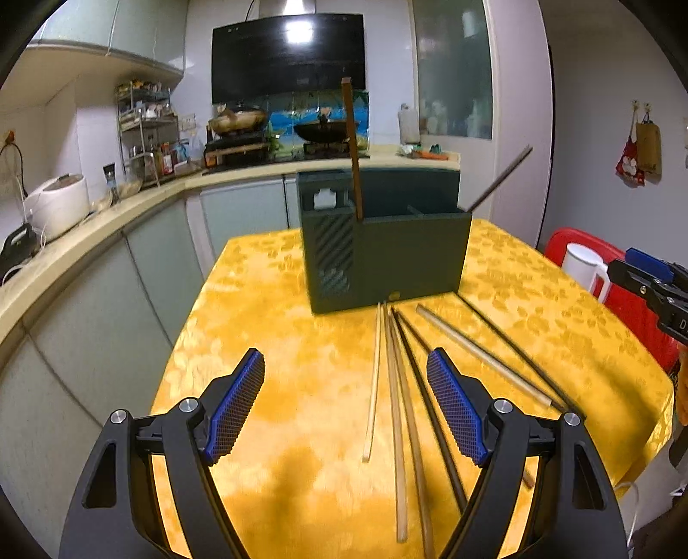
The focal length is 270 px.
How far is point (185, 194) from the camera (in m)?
0.931
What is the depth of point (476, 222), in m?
0.616
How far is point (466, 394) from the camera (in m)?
0.080
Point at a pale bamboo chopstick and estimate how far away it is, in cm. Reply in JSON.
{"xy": [400, 472], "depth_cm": 15.6}
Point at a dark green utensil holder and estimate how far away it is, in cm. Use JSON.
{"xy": [407, 247], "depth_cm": 29.7}
